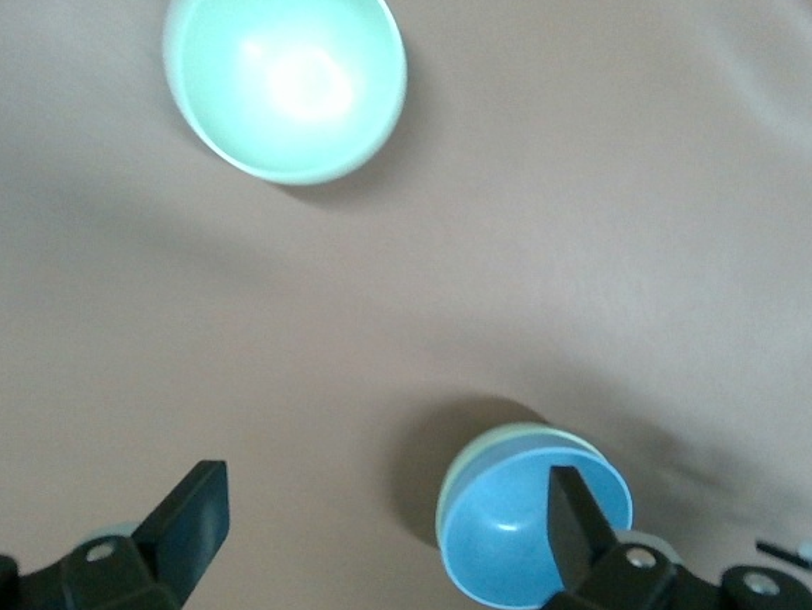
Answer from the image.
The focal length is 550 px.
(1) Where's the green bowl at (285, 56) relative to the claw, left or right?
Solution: left
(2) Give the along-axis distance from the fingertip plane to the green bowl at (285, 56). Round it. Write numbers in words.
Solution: twenty-one centimetres
